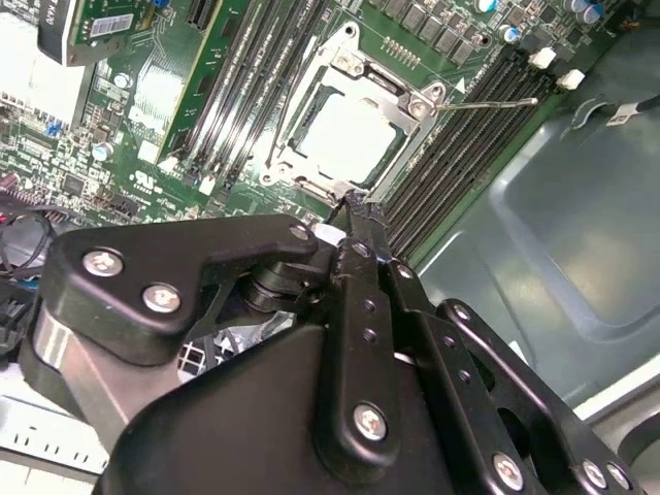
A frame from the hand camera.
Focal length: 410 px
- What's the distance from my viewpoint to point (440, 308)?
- 0.119 meters
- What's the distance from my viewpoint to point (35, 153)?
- 0.241 meters
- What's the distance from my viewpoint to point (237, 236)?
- 0.096 meters
